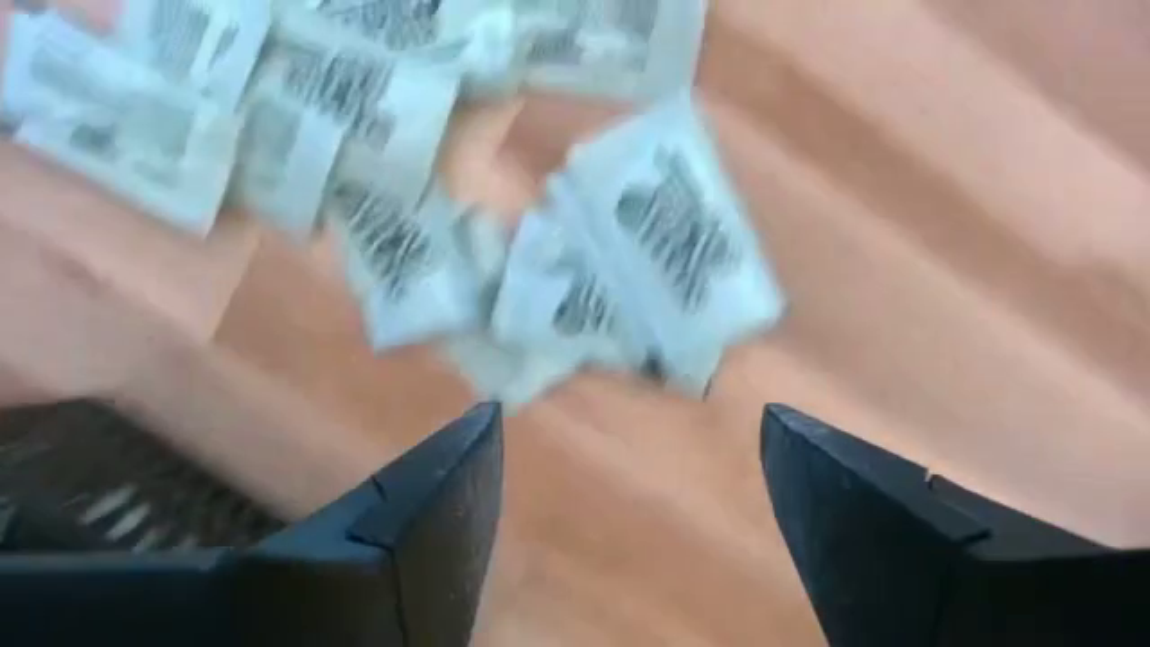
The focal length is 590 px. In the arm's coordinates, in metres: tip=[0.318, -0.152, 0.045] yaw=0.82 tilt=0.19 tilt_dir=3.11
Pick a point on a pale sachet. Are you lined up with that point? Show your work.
Pale sachet: pixel (126, 126)
Going straight down, the gripper lands at: (646, 351)
Gap right in the picture ~ -0.139 m
Gap up in the picture ~ 0.061 m
Picture right, in the arm's axes = (cos(yaw), sin(yaw)) = (cos(0.82), sin(0.82)) = (0.682, 0.731)
Picture up, in the arm's axes = (-sin(yaw), cos(yaw)) = (-0.731, 0.682)
Move = gap right * picture right + gap up * picture up = -0.139 * (0.682, 0.731) + 0.061 * (-0.731, 0.682) = (-0.139, -0.060) m
New position = tip + move = (0.318, -0.152) + (-0.139, -0.060) = (0.179, -0.212) m
Length of the move = sqrt((-0.139)**2 + (-0.060)**2) = 0.151 m
Lined up (within 0.02 m)? 0.151 >= 0.02, so no
